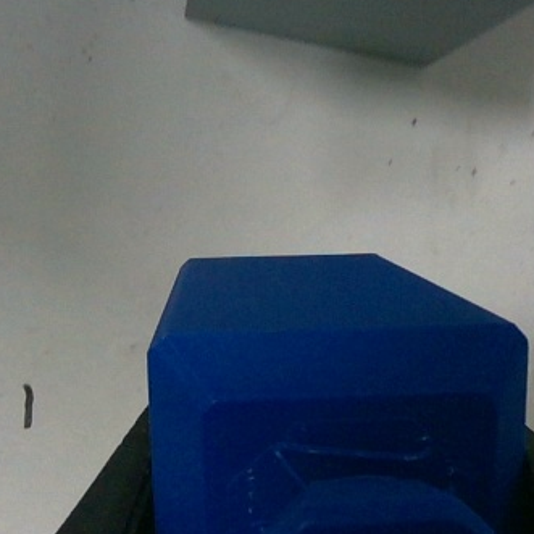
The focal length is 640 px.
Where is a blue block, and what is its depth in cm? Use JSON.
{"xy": [337, 400], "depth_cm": 7.0}
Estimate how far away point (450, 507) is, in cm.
6.5
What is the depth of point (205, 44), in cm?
22.2
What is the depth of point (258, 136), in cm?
22.6
